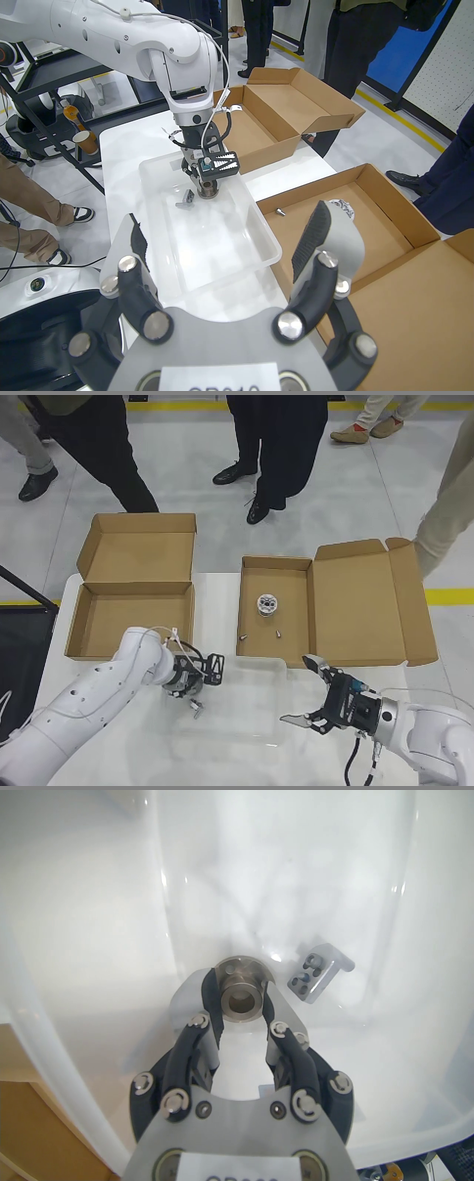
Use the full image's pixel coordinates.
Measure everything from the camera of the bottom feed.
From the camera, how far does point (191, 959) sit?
13.6 centimetres

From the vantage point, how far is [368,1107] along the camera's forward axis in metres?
0.221

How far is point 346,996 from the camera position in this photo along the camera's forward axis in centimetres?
15.7

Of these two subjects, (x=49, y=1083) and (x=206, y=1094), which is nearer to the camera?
(x=206, y=1094)

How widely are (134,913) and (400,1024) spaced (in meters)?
0.259

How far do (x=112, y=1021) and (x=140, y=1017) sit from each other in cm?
2.5

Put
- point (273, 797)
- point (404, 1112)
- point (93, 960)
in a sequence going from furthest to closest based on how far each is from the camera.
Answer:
point (404, 1112) → point (93, 960) → point (273, 797)

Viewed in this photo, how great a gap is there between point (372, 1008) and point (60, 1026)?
0.941 feet

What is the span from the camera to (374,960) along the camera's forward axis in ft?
0.473

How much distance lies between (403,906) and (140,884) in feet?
0.627

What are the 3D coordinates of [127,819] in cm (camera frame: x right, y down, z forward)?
(-6.7, -10.4, 10.1)

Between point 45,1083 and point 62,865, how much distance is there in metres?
0.230

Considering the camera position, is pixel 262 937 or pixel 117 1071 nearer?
pixel 262 937

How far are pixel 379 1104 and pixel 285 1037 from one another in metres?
0.255

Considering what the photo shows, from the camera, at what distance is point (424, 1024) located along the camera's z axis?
172 mm

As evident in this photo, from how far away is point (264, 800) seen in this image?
0.103 metres

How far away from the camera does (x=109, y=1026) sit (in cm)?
15.5

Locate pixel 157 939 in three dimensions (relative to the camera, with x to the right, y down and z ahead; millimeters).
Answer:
(-57, -35, 128)

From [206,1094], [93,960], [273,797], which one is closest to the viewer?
[206,1094]

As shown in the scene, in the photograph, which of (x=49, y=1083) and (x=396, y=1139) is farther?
(x=396, y=1139)

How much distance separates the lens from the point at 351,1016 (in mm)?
161

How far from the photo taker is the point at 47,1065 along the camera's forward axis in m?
0.173

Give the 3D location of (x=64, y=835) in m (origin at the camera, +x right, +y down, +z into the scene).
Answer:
(-0.110, -0.097, 0.101)
